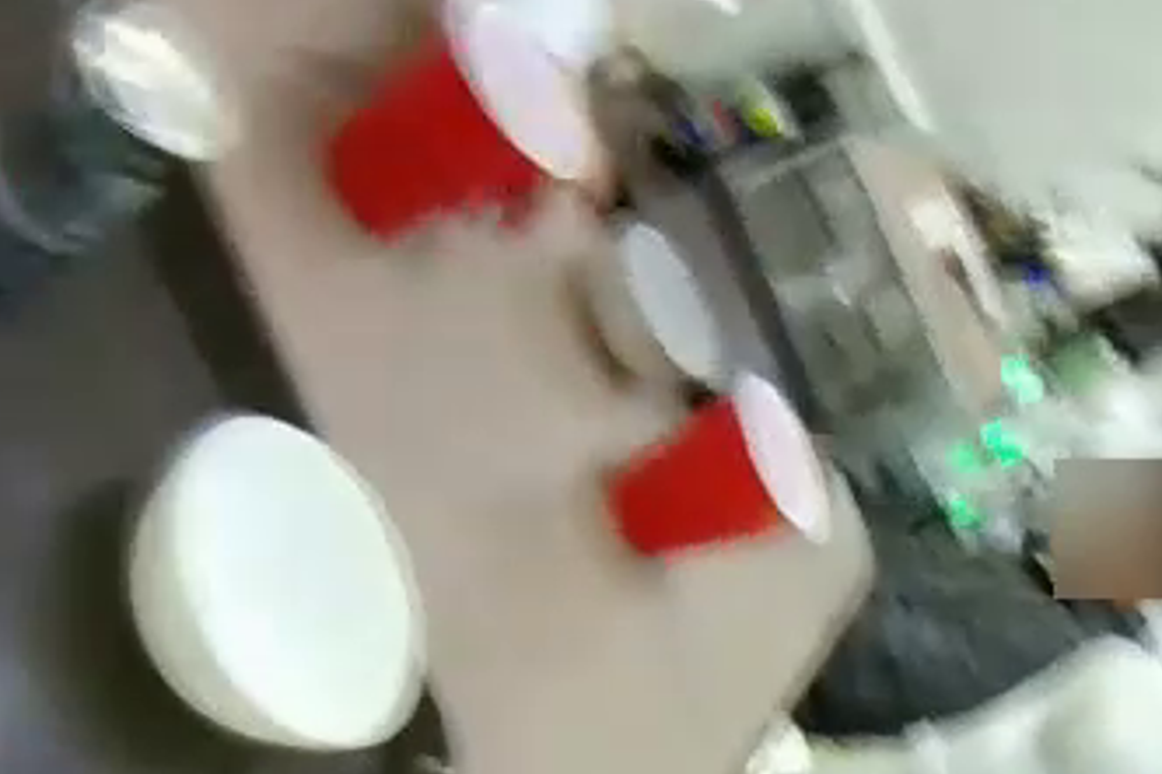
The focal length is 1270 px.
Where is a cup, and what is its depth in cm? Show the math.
Pixel: (740, 474)
Endpoints: (708, 404), (723, 540)
Apparent size = √((723 - 708)² + (540 - 404)²) = 137 px
Actual size ≈ 8.1 cm
Depth = focal length × actual size / apparent size = 1270 × 8.1 / 137 = 75.1 cm
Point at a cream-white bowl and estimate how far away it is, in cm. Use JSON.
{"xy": [271, 586], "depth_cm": 39.6}
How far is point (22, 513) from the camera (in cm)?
37.4
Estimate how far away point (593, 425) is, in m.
0.80
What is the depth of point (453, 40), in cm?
57.1
